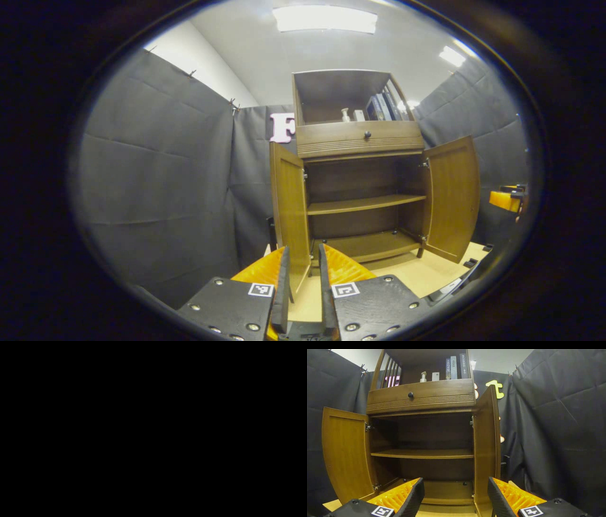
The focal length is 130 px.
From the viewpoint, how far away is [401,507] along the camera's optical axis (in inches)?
3.09

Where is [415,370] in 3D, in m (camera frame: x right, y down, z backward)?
(-0.332, -0.561, -0.882)

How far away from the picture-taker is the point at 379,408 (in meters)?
0.54

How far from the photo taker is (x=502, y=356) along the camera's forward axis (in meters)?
1.46

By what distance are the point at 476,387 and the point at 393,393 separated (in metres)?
1.08

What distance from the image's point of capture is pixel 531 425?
1039 millimetres

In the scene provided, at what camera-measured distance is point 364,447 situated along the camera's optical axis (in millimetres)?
515

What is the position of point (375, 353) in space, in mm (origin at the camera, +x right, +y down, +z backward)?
(-1388, -1498, -1450)

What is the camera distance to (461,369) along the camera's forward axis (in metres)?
0.70

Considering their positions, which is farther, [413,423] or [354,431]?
[413,423]

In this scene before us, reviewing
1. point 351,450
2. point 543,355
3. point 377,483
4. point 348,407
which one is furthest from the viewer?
point 348,407

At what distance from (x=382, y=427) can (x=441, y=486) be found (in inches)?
21.85

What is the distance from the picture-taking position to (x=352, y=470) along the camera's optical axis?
0.41 meters

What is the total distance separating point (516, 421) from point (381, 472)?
1.33 metres

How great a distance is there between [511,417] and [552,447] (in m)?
0.66

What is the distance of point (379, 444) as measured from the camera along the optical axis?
2.091ft

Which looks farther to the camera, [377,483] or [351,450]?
[377,483]

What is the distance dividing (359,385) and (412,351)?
80.2cm

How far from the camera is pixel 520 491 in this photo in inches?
3.87

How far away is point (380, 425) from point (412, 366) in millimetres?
626

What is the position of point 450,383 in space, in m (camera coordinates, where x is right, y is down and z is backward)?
(-0.029, -0.252, -0.543)

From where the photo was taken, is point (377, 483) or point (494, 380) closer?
point (377, 483)

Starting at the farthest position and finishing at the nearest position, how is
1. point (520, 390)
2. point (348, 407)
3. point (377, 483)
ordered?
point (520, 390) → point (348, 407) → point (377, 483)
